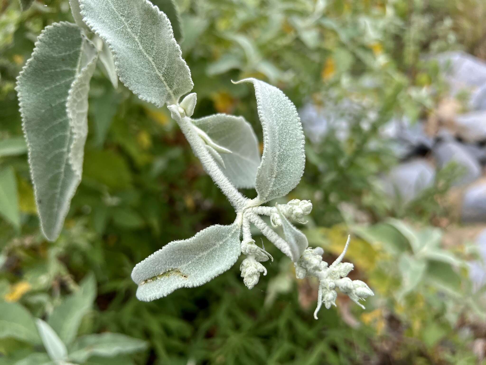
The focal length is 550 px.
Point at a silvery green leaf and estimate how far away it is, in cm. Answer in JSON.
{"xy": [57, 117], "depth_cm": 18.5}
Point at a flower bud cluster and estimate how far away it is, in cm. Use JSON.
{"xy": [331, 278], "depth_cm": 14.3}
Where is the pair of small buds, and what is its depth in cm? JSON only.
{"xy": [291, 211], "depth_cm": 14.5}
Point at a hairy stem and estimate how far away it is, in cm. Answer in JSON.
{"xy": [269, 233], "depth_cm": 14.6}
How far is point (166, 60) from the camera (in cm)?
16.1
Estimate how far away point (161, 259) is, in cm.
14.7
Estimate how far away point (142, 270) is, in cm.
14.6
